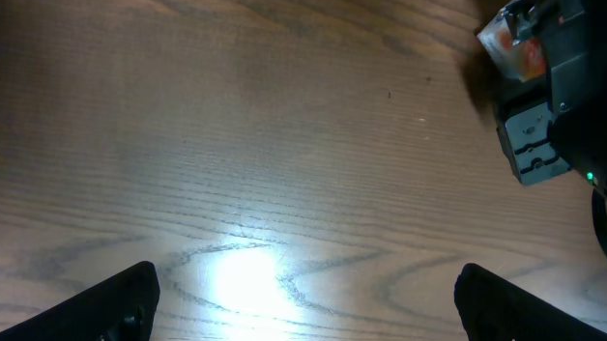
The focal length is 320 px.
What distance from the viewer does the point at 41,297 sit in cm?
26.5

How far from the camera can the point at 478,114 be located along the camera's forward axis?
0.938 ft

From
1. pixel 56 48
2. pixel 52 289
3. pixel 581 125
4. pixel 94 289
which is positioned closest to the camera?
pixel 94 289

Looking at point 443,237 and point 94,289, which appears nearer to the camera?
point 94,289

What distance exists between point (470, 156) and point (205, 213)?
24.7cm

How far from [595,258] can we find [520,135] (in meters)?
0.25

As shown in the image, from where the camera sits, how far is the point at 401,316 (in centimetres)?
31.6

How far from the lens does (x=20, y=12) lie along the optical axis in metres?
0.22

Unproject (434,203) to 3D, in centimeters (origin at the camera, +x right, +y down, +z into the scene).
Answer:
(12.4, 3.1, 29.7)

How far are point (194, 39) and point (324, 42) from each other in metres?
0.10

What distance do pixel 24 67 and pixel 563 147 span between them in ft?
1.22

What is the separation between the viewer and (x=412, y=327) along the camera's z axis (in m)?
0.32

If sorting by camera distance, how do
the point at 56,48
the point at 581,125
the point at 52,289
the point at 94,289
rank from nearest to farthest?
1. the point at 94,289
2. the point at 581,125
3. the point at 56,48
4. the point at 52,289

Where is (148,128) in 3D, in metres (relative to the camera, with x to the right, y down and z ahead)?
(-0.124, -0.033, 0.250)

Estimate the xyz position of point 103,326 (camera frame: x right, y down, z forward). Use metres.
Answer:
(-0.048, 0.038, 0.075)

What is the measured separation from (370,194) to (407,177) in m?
0.04

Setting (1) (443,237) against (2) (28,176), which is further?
(1) (443,237)

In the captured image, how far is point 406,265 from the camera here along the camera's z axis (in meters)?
0.31

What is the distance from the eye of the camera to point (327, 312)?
0.30m

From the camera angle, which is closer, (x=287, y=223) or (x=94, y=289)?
(x=94, y=289)

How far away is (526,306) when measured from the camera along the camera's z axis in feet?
0.22

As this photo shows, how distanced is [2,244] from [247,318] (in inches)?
8.31

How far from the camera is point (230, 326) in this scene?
0.962 ft
